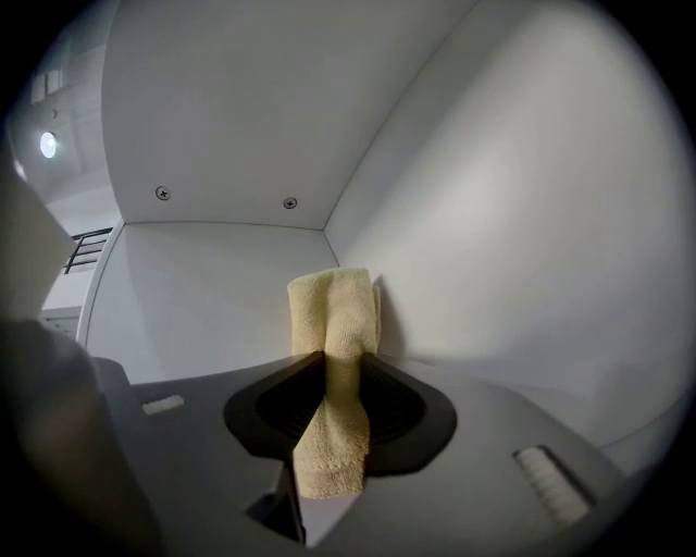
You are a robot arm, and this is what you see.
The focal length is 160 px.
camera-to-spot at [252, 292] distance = 128mm
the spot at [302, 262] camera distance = 175mm
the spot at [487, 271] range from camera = 79mm
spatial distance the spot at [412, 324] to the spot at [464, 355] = 45mm
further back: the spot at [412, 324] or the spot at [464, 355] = The spot at [412, 324]
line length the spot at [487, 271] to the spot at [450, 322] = 41mm
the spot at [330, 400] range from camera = 98mm
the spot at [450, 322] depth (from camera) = 98mm
